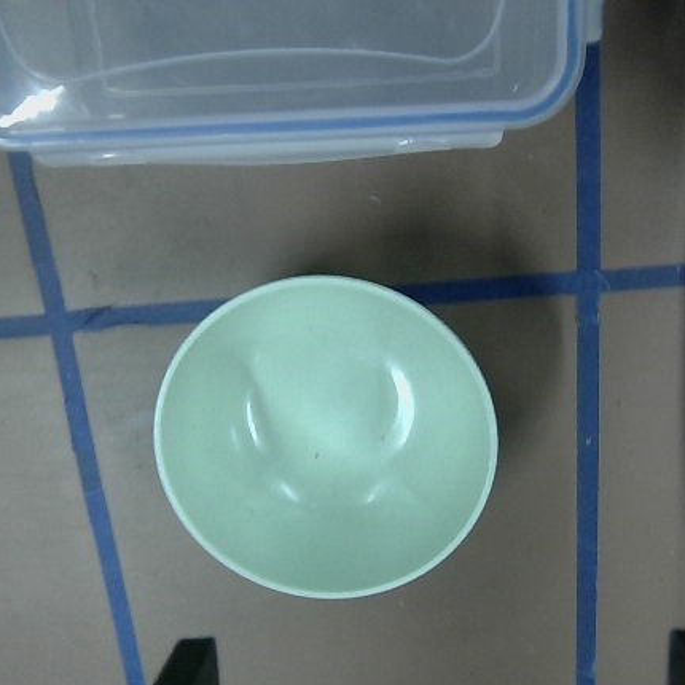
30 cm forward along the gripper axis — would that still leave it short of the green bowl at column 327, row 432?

no

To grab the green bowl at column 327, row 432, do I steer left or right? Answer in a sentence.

Relative to the end effector, the green bowl at column 327, row 432 falls on the left.

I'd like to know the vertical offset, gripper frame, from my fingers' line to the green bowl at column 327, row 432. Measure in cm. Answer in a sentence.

Looking through the wrist camera, the vertical separation between the gripper's forward line and the green bowl at column 327, row 432 is 1.4 cm up.

